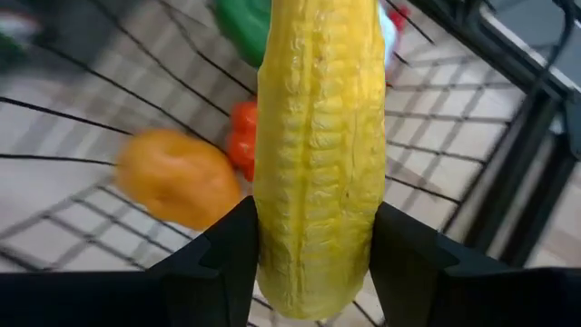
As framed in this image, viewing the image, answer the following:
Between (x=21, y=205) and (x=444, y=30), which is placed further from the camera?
(x=444, y=30)

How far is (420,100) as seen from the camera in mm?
295

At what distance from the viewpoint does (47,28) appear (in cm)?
22.8

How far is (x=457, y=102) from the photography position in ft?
0.99

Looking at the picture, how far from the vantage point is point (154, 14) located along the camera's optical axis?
24.4cm

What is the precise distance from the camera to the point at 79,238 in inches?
9.59

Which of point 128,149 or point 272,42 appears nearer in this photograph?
point 272,42

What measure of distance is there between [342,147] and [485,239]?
0.31 meters

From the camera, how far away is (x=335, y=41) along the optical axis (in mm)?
75

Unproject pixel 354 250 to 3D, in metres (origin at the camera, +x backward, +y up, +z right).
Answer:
(-0.088, -0.026, 0.020)

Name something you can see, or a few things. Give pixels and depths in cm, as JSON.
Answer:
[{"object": "yellow corn cob", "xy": [312, 136], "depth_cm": 7.8}]

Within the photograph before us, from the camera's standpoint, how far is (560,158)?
1.037 feet

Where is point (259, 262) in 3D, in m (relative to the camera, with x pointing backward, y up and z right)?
(-0.093, -0.032, -0.009)

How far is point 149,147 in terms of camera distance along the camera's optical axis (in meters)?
0.20

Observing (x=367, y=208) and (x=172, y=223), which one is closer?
(x=367, y=208)

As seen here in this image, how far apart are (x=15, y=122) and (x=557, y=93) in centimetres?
50.6

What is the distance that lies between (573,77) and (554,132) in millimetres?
64

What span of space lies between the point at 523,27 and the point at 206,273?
39.2 cm
